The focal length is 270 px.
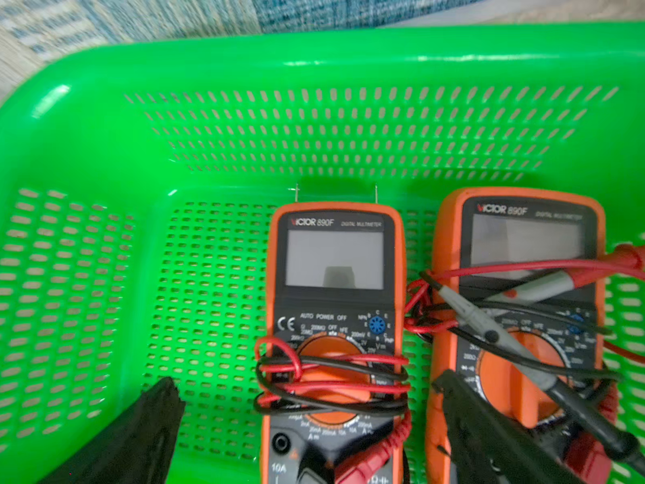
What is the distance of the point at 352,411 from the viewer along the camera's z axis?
13.9cm

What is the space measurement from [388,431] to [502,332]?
0.243 ft

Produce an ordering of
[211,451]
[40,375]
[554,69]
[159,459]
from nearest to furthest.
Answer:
[159,459], [554,69], [40,375], [211,451]

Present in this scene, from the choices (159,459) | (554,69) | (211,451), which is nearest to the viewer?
(159,459)

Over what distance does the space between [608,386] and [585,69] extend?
13.7 centimetres

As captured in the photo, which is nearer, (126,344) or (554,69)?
(554,69)

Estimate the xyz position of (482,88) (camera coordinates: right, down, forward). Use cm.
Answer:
(7.4, -6.6, 13.0)

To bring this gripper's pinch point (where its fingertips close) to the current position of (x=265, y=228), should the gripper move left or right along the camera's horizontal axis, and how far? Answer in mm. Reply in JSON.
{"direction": "left", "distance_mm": 41}

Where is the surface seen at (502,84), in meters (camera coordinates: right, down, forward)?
(0.082, -0.067, 0.128)

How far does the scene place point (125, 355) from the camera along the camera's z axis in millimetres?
197

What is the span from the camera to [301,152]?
0.586 feet

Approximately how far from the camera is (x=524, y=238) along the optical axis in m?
0.151

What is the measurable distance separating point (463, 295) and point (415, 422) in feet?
0.289

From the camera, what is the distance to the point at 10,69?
0.232 meters

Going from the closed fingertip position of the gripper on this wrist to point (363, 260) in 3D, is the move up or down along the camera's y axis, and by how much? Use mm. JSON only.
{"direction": "up", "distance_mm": 40}

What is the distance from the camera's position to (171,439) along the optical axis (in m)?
0.091

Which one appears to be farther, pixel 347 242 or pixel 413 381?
pixel 413 381

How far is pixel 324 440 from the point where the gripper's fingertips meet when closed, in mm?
70

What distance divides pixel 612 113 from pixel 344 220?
13.4 cm

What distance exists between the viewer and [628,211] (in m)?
0.161

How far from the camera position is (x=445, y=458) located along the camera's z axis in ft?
0.481

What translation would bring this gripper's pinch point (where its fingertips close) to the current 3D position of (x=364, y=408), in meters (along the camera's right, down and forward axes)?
(0.025, 0.029, 0.045)

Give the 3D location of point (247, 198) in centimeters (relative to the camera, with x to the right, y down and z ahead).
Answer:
(-6.1, -3.3, 21.6)

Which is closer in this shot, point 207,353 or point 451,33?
point 451,33

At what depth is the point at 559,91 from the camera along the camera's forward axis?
0.129 m

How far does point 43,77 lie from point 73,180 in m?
0.053

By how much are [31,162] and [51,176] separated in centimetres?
1.1
